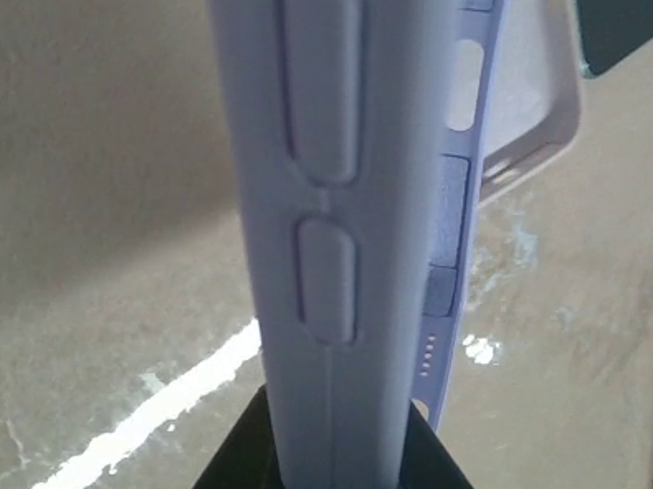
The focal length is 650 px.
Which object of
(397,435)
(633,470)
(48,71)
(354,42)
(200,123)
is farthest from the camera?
(633,470)

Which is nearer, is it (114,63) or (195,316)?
(114,63)

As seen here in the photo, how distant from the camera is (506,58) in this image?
0.636 feet

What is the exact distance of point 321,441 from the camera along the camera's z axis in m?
0.065

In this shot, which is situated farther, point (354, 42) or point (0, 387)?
point (0, 387)

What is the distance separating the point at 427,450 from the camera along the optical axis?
71 mm

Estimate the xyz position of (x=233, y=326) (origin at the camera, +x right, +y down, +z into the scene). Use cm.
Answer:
(-2.2, 1.9, 15.8)

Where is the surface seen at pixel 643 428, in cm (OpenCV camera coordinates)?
(15.4, 8.9, 32.0)

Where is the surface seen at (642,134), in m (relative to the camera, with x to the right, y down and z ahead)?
(0.131, -0.045, 0.263)

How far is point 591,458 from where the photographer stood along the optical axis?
0.955 feet

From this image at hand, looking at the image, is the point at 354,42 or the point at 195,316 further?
the point at 195,316

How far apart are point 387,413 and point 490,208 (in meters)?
0.158

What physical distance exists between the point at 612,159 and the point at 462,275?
6.22 inches

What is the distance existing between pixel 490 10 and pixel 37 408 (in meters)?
0.115

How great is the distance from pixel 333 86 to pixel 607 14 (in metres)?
0.213

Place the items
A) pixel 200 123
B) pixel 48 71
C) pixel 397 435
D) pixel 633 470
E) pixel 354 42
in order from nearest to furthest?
pixel 354 42 < pixel 397 435 < pixel 48 71 < pixel 200 123 < pixel 633 470

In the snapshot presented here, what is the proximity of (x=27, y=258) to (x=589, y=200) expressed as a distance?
0.202 metres

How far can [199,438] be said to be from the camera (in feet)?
0.522

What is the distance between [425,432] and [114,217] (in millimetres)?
85

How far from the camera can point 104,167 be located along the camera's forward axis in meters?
0.130

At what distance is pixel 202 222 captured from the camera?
0.480 ft

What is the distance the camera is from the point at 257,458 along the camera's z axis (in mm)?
71

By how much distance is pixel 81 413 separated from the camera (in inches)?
5.47
